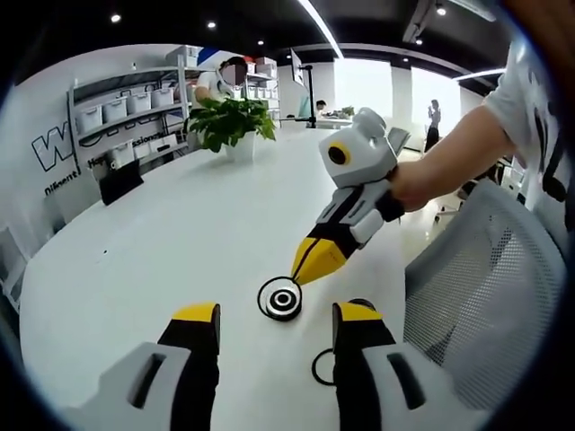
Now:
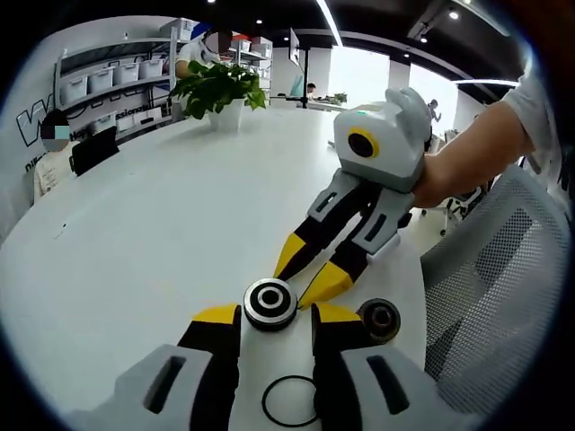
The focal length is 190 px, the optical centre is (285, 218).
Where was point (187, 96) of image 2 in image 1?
[203, 131]
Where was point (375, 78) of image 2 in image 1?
[379, 86]
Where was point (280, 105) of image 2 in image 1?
[291, 127]
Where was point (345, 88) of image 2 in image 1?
[351, 101]
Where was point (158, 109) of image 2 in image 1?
[173, 135]
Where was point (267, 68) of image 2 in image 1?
[274, 88]
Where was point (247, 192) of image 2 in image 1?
[265, 222]
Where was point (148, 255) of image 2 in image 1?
[192, 274]
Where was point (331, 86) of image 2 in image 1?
[337, 100]
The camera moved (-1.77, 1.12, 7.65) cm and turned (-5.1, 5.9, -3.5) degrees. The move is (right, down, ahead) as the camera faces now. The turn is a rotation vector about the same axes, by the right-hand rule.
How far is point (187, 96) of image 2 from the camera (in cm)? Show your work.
In image 1: (203, 131)
Lens distortion: too large to triangulate
Estimated depth ≈ 52.0 cm
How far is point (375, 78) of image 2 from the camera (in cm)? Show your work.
In image 1: (379, 86)
Lens distortion: too large to triangulate
Estimated depth ≈ 351.9 cm
